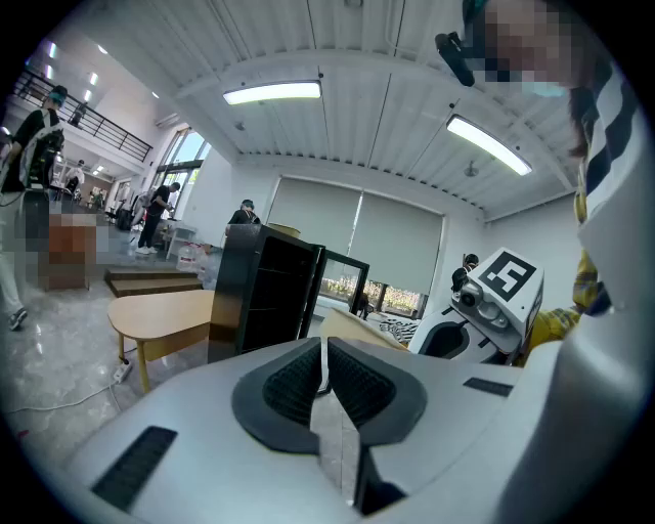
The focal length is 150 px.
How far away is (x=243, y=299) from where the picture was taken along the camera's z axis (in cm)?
47.3

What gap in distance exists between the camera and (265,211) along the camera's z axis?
2427mm

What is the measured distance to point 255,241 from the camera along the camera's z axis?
480mm

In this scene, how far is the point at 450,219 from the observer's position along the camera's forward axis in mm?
2163

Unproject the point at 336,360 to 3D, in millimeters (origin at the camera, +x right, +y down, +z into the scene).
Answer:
(6, 65, 90)

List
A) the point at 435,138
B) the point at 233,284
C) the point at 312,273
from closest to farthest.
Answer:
the point at 233,284
the point at 312,273
the point at 435,138

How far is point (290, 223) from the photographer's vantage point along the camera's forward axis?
2.511m

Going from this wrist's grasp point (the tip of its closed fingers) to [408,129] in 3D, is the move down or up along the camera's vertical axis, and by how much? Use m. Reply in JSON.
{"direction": "up", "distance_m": 1.538}

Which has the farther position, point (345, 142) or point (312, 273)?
point (345, 142)

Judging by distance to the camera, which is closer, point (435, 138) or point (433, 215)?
point (435, 138)

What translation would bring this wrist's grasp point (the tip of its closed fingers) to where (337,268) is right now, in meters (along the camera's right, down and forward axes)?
(0.044, -0.016, 0.654)

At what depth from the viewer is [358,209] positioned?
8.015ft

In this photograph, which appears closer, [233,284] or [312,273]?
[233,284]

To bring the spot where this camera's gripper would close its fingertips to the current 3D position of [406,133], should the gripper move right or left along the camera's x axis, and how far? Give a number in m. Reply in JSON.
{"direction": "right", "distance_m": 0.919}

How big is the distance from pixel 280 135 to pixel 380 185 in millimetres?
1755

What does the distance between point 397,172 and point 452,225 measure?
4.244 feet

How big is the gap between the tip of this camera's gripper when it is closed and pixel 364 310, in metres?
2.199

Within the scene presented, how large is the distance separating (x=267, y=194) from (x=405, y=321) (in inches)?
117.40

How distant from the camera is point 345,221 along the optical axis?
2.450 meters

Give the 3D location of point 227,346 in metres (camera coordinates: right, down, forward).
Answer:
(-0.387, 0.333, 0.497)

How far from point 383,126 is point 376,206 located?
1233mm

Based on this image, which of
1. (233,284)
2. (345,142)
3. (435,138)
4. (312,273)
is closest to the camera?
(233,284)

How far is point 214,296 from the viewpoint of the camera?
2.017 feet

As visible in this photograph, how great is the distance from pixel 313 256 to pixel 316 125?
77.75 inches

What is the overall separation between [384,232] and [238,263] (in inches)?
91.06

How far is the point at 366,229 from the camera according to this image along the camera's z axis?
242.8cm

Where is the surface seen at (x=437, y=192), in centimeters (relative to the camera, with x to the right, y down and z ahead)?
(189.9, -117.5, 219.4)
